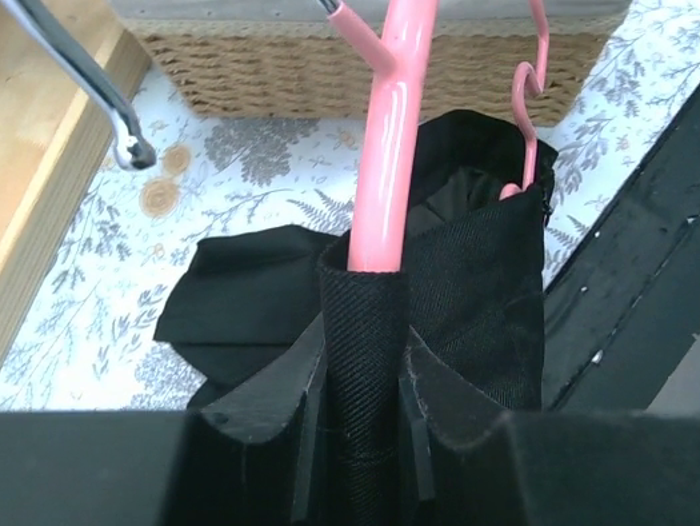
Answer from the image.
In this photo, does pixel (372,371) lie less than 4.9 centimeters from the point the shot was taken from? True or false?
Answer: false
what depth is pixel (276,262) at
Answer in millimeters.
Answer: 462 millimeters
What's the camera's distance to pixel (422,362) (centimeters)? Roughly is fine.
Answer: 10 centimeters
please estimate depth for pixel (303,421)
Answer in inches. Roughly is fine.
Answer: 3 inches
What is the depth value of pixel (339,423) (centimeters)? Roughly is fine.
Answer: 10 centimeters
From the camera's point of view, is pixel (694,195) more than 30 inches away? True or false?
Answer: false
